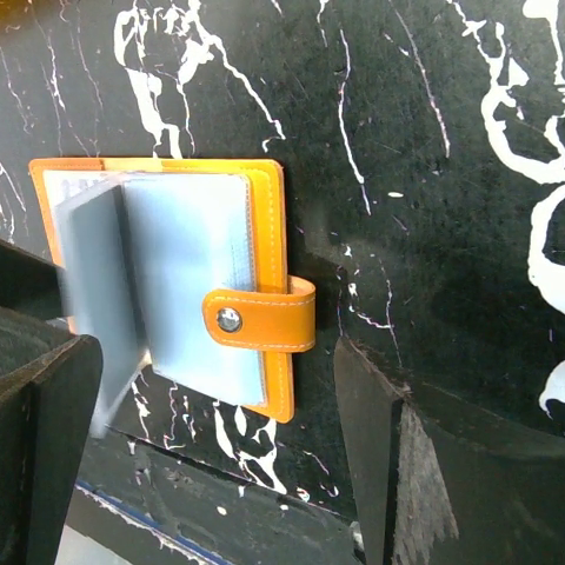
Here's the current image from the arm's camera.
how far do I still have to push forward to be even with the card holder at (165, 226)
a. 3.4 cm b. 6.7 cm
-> b
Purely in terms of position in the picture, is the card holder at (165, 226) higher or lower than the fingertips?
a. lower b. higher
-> b
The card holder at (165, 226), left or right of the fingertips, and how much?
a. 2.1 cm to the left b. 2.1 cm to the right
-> a
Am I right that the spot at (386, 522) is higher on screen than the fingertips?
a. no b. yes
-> a
